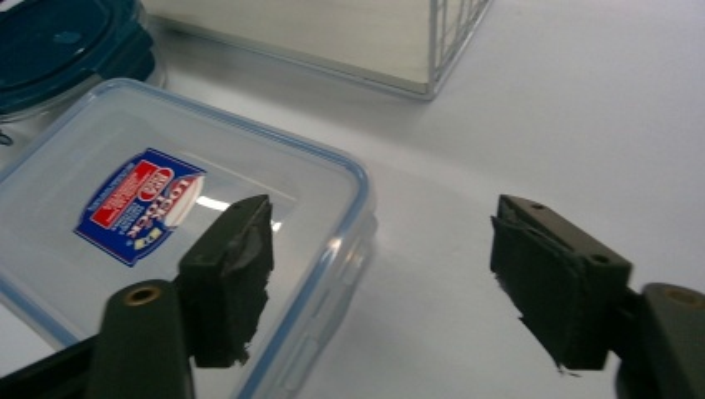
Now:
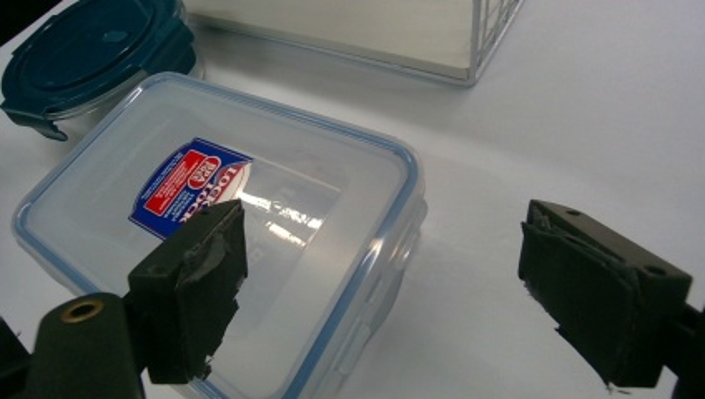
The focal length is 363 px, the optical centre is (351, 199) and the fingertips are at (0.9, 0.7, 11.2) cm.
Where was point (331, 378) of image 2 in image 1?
[277, 393]
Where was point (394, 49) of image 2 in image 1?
[358, 61]
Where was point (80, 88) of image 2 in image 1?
[28, 91]
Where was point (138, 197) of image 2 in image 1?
[85, 208]
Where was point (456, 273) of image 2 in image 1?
[409, 284]
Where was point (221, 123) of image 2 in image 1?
[176, 134]
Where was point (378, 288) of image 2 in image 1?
[325, 303]
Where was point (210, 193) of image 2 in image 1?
[160, 206]
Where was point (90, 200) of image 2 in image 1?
[33, 211]
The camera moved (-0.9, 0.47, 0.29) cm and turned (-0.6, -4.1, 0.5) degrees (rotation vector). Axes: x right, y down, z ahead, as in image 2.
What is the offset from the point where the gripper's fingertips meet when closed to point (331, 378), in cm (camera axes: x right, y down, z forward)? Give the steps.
In image 1: (277, 393)
Lens distortion: small
Without the rotation = (277, 393) rotated by (0.6, 4.1, -0.5) degrees = (306, 386)
Parallax in x = 306 - 331 = -25 px
Pixels from centre = 306 - 351 = -45 px
Depth = (focal length * move right - pixels from centre * move ahead) / parallax = (363 * (-0.9) - (-45) * 0.29) / (-25) = (-326.7 - (-13.05)) / (-25) = -313.65 / (-25) = 12.5 cm
Right of the camera = (x - centre x) * depth / focal length = (331 - 351) * 12.5 / 363 = -0.7 cm
Down from the camera = (y - centre y) * depth / focal length = (378 - 199) * 12.5 / 363 = 6.2 cm
From the fingertips = (right, down, depth) - fingertips = (-0.7, 6.2, 12.5) - (0.9, 0.7, 11.2) = (-1.6, 5.5, 1.3) cm
Would closing now pinch that exact spot? no
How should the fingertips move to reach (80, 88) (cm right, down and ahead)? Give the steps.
In image 1: (28, 91)
Lens distortion: small
Without the rotation = (28, 91) rotated by (0.6, 4.1, -0.5) degrees = (70, 96)
Parallax in x = 70 - 80 = -10 px
Pixels from centre = 70 - 351 = -281 px
Depth = (focal length * move right - pixels from centre * move ahead) / parallax = (363 * (-0.9) - (-281) * 0.29) / (-10) = (-326.7 - (-81.49)) / (-10) = -245.21 / (-10) = 24.5 cm
Right of the camera ≈ -18.5 cm
Down from the camera ≈ -7.6 cm
From the fingertips = (right, down, depth) - fingertips = (-18.5, -7.6, 24.5) - (0.9, 0.7, 11.2) = (-19.4, -8.3, 13.3) cm
Would closing now pinch that exact spot? no
